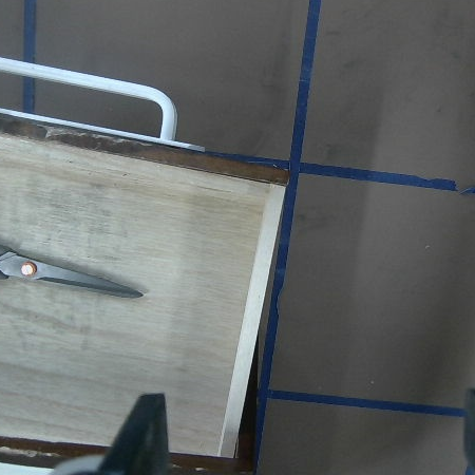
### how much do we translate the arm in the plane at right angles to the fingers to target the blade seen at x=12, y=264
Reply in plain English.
For a straight-on approach to the blade seen at x=12, y=264, shift the end effector 7.7 inches to the left and 0.5 inches up.

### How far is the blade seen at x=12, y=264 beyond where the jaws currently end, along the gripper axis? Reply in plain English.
The remaining forward travel before the fingers are even with the blade seen at x=12, y=264 is 7.2 inches.

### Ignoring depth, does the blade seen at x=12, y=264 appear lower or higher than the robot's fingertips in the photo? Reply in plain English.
In the photo, the blade seen at x=12, y=264 appears higher than the robot's fingertips.

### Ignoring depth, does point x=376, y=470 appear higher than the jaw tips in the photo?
No.

